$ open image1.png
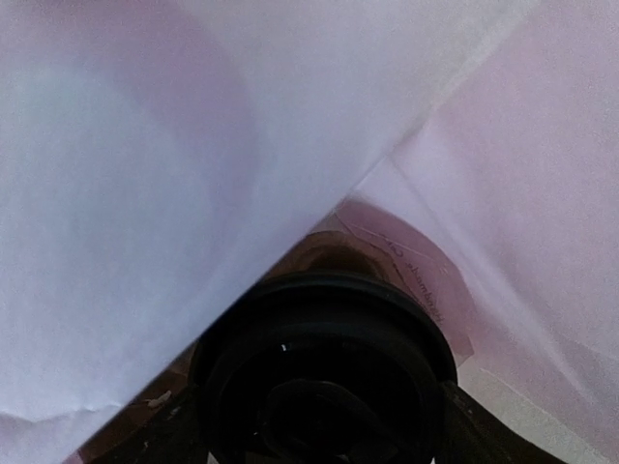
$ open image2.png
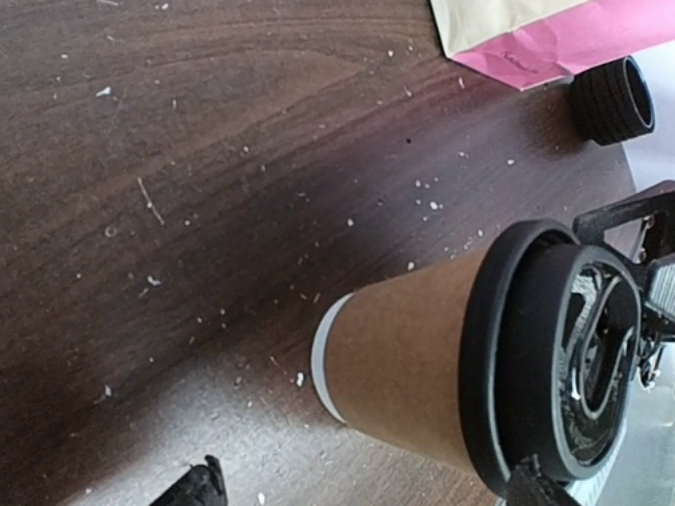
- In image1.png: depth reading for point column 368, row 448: 0.08 meters
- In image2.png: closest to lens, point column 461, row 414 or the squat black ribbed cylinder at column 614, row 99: Point column 461, row 414
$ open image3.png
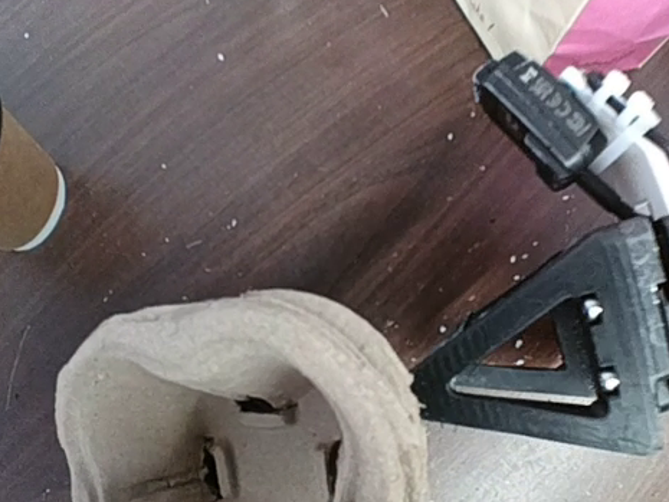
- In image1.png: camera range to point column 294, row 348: 0.09 meters
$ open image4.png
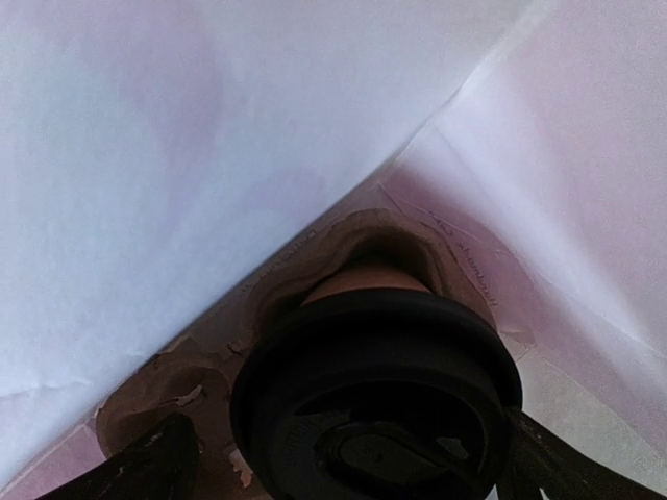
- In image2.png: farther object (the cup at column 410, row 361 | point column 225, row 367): Point column 225, row 367
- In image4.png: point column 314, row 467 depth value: 0.08 meters
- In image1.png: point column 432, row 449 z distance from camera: 0.08 meters
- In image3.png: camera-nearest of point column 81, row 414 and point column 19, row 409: Point column 81, row 414
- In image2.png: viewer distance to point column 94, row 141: 0.14 meters
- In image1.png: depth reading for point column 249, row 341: 0.09 meters
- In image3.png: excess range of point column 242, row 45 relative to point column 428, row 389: 0.15 meters
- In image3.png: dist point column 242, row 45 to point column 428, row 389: 0.24 meters
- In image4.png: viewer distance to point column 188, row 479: 0.09 meters
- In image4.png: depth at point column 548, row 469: 0.06 meters
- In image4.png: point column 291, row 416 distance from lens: 0.08 meters
